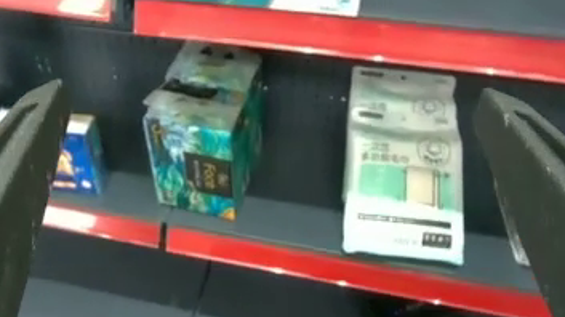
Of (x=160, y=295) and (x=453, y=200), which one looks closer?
(x=453, y=200)

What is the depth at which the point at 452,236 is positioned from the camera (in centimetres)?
79.2

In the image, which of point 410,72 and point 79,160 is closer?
point 79,160

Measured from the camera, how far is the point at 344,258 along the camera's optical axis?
0.786 meters

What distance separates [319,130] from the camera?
3.229 feet

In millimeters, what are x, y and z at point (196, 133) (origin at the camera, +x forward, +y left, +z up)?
(709, 118, 33)

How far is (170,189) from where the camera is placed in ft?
2.623

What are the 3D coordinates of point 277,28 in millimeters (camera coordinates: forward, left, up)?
(540, 5, 135)

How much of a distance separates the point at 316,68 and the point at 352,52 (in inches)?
15.12

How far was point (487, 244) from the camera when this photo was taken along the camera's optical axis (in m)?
0.843

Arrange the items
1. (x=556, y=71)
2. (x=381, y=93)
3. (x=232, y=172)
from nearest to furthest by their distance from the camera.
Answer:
(x=556, y=71) < (x=232, y=172) < (x=381, y=93)

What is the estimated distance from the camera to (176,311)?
1083 mm

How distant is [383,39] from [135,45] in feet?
1.770

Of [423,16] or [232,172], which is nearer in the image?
[423,16]

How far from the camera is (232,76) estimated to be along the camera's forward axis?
79.1cm

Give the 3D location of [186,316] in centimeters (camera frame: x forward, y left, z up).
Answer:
(108.0, 19.8, -32.3)

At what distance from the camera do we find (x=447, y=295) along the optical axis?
785 mm

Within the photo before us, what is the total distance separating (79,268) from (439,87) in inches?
32.43

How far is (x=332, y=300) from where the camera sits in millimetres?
1146

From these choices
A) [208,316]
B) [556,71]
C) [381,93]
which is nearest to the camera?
[556,71]

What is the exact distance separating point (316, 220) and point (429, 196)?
17.5 centimetres

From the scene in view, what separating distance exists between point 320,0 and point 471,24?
14.8 centimetres

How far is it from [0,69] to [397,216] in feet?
2.632
